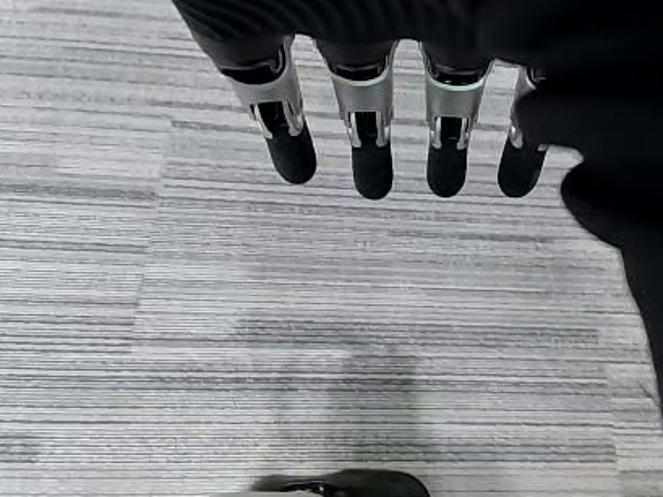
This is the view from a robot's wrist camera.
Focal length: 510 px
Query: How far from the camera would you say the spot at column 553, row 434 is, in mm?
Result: around 515 mm
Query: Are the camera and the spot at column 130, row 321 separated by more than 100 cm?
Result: no
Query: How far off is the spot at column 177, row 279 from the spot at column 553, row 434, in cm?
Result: around 45.4 cm
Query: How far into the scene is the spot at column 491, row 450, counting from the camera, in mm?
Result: around 513 mm
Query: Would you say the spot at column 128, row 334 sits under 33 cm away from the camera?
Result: no
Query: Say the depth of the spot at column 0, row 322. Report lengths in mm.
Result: around 594 mm
